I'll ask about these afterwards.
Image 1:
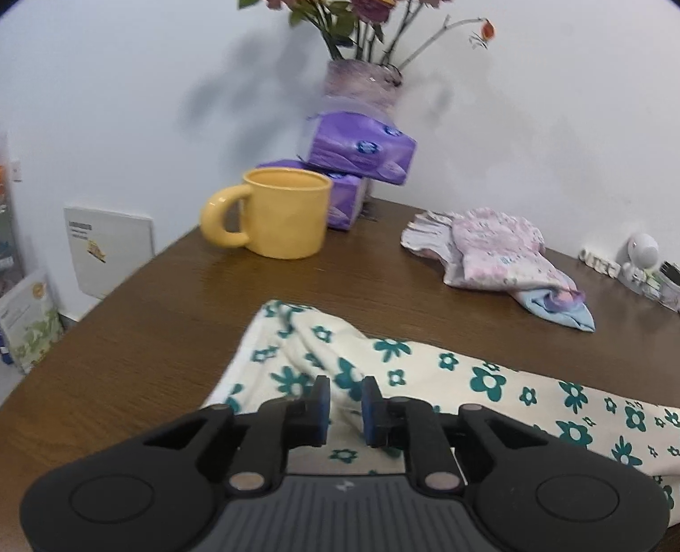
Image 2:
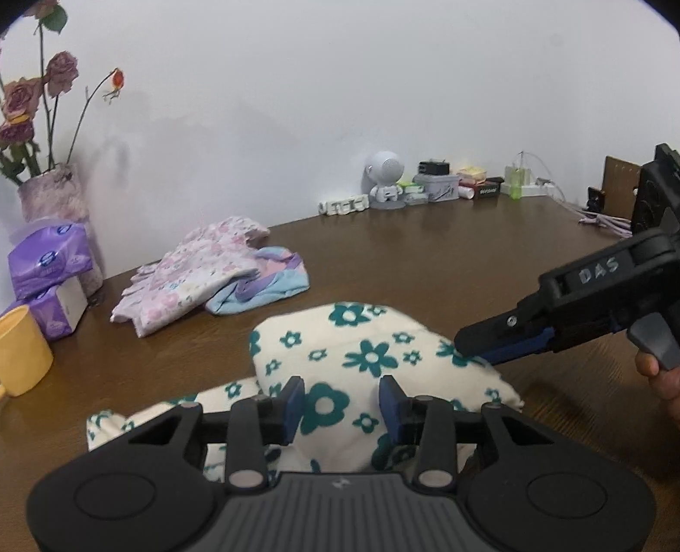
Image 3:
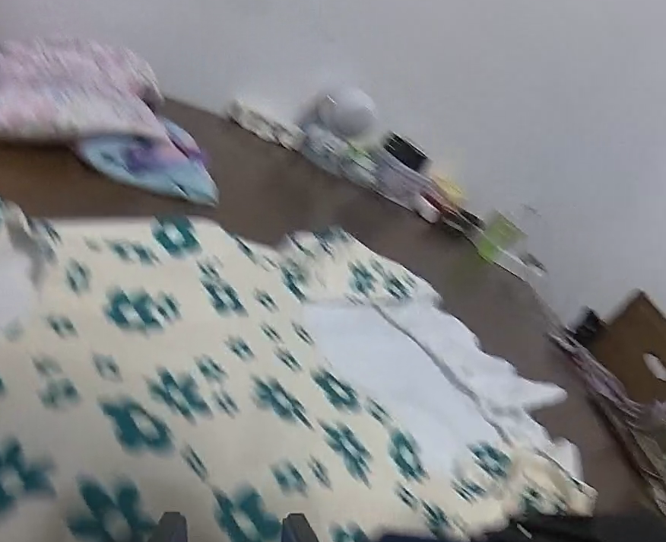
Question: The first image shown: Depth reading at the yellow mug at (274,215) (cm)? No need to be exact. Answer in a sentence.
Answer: The camera's distance to the yellow mug at (274,215) comes out to 32 cm.

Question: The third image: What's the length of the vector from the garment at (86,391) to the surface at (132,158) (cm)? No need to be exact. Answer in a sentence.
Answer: A straight line from the garment at (86,391) to the surface at (132,158) would be 27 cm long.

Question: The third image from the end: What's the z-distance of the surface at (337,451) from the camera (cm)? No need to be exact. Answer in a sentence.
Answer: The surface at (337,451) has a depth from the camera of 15 cm.

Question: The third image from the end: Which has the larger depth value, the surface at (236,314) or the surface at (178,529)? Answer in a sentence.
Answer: When the surface at (236,314) and the surface at (178,529) are compared by camera distance, the farther is the surface at (236,314).

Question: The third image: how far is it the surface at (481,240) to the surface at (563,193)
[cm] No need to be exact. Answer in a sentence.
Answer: The straight-line distance between the surface at (481,240) and the surface at (563,193) is 41 cm.

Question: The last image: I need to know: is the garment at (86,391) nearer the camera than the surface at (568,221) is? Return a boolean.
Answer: true

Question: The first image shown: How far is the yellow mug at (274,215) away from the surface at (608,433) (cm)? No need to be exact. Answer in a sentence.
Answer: The surface at (608,433) lies at a distance from the yellow mug at (274,215) of about 35 cm.

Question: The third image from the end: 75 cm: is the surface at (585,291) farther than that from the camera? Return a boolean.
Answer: false

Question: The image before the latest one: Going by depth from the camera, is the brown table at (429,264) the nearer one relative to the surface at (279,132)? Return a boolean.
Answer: true

